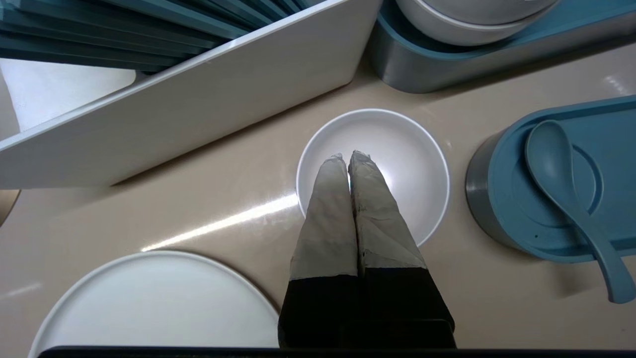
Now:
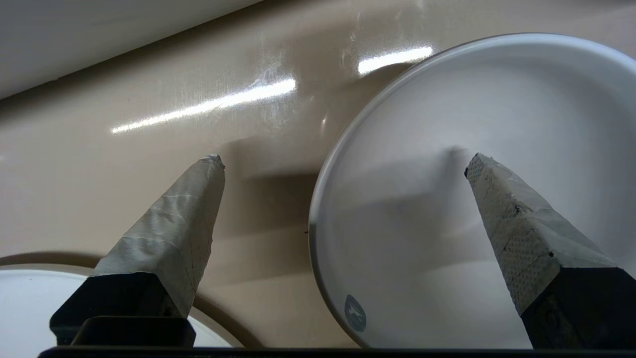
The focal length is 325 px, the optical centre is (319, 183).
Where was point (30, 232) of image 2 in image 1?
[147, 242]
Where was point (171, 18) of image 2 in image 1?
[237, 123]
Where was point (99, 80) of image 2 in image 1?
[197, 157]
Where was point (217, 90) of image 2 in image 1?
[254, 156]
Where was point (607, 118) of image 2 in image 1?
[414, 138]
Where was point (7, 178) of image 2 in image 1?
[142, 211]
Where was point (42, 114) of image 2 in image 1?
[166, 175]
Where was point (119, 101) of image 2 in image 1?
[205, 166]
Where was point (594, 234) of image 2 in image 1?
[432, 192]
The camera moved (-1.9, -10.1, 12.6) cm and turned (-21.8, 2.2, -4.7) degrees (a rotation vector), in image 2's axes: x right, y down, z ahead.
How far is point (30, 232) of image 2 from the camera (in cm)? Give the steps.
Match in image 1: (147, 242)
Lens distortion: small
Corrected for the turn = (147, 242) rotated by (21.8, -2.2, 4.7) degrees = (129, 101)
Shift in y = 101 − 232 = -131 px
Pixels from centre = 101 − 183 = -82 px
Depth = (focal length × move down − pixels from centre × move ahead) / shift = (325 × (-10.1) − (-82) × 12.6) / (-131) = (-3282.5 − (-1033.2)) / (-131) = -2249.3 / (-131) = 17.2 cm
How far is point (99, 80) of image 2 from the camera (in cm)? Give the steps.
Match in image 1: (197, 157)
Lens distortion: small
Corrected for the turn = (197, 157) rotated by (21.8, -2.2, 4.7) degrees = (175, 8)
Shift in x = 175 − 99 = 76 px
Pixels from centre = 175 − 319 = -144 px
Depth = (focal length × move right − pixels from centre × move ahead) / shift = (325 × (-1.9) − (-144) × 12.6) / 76 = (-617.5 − (-1814.4)) / 76 = 1196.9 / 76 = 15.7 cm
